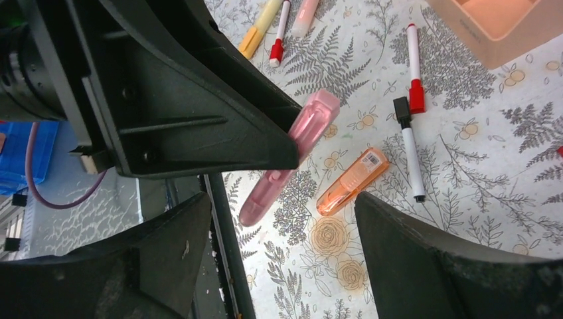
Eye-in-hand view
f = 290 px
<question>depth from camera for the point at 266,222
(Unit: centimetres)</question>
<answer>33.1 centimetres, roughly.</answer>
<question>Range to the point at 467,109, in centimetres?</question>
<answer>Roughly 26.2 centimetres from the viewpoint.</answer>
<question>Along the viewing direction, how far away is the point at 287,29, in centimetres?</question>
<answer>That's 41.0 centimetres.</answer>
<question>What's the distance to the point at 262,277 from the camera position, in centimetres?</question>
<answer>I'd say 31.2 centimetres.</answer>
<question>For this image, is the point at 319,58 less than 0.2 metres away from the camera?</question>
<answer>no</answer>
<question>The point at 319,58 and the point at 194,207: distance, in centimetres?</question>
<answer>Best guess: 30.0 centimetres.</answer>
